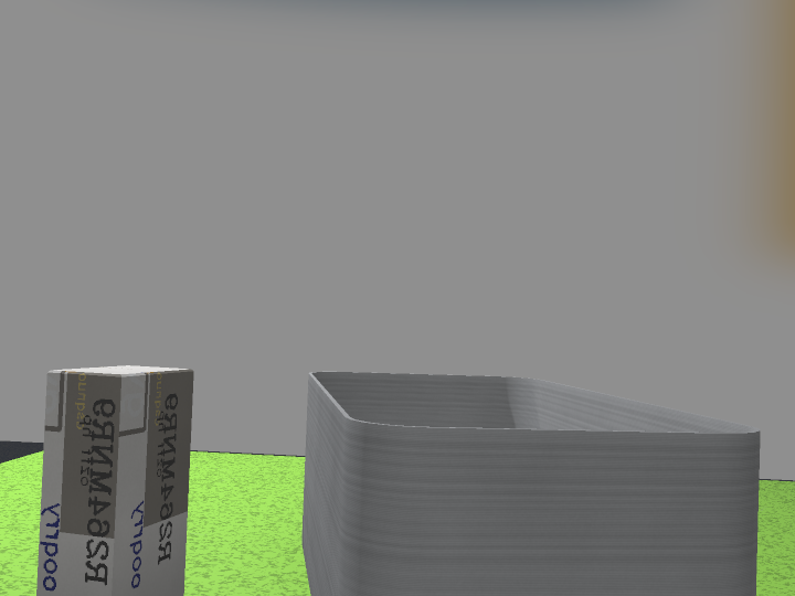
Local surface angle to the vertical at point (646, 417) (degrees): 0°
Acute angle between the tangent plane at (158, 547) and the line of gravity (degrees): 0°
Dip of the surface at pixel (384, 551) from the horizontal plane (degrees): 90°
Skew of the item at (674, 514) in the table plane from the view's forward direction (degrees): 9°
